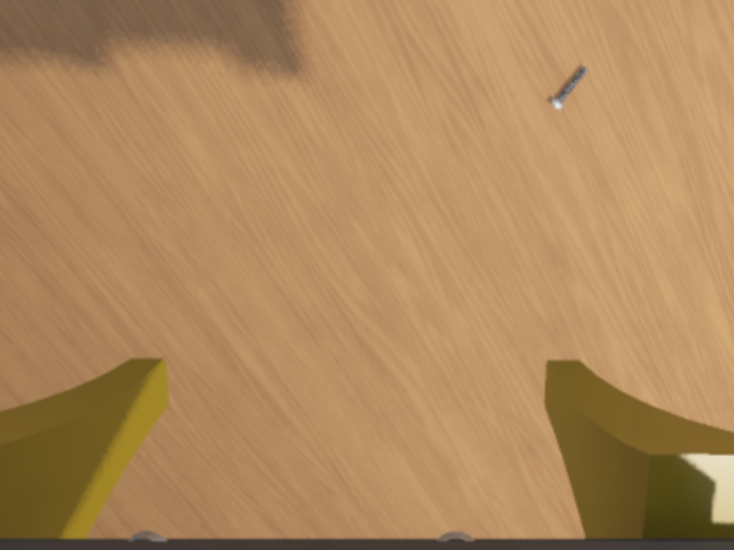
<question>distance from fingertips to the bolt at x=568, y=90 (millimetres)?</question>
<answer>251 mm</answer>
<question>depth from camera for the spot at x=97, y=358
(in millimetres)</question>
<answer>484 mm</answer>
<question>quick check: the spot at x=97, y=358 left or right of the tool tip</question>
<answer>left</answer>
